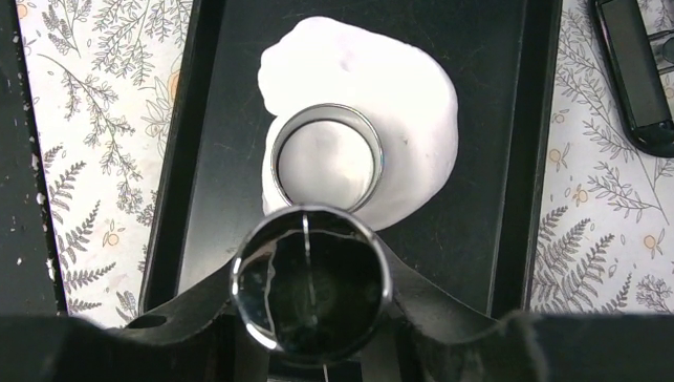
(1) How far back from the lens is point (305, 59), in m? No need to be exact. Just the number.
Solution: 0.31
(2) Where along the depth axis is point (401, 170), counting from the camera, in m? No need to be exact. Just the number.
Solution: 0.30
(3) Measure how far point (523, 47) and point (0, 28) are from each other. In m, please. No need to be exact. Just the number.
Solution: 0.37
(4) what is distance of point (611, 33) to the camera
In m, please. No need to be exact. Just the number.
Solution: 0.31
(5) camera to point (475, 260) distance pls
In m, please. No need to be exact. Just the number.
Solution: 0.31
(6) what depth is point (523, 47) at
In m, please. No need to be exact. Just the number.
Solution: 0.32
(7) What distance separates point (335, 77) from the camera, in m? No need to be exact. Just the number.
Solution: 0.31
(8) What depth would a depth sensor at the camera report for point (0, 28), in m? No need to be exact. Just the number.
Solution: 0.30
